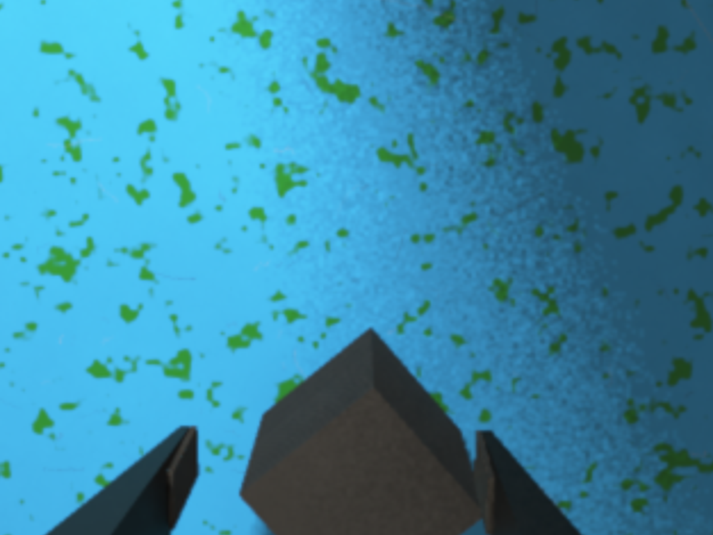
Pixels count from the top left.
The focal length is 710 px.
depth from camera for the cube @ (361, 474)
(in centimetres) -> 18 cm
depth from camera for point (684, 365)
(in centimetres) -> 21 cm
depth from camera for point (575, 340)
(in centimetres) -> 21 cm
